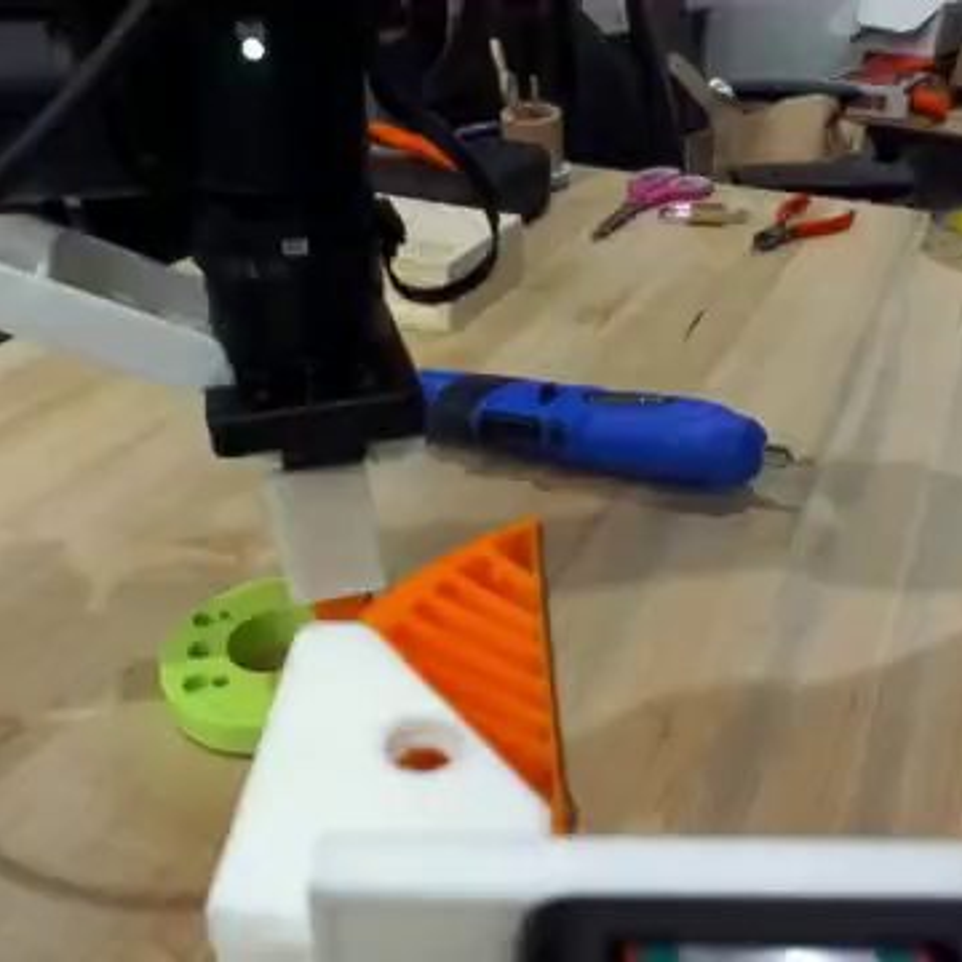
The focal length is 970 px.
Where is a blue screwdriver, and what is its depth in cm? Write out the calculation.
Position in the image: (661, 439)
Endpoints: (592, 472), (602, 387)
Size in the image = √((602 - 592)² + (472 - 387)²) = 86 px
True size ≈ 4.5 cm
Distance = focal length × true size / size in the image = 970 × 4.5 / 86 = 50.8 cm
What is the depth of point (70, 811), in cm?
34.6
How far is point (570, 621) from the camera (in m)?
0.430
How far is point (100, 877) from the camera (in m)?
0.323
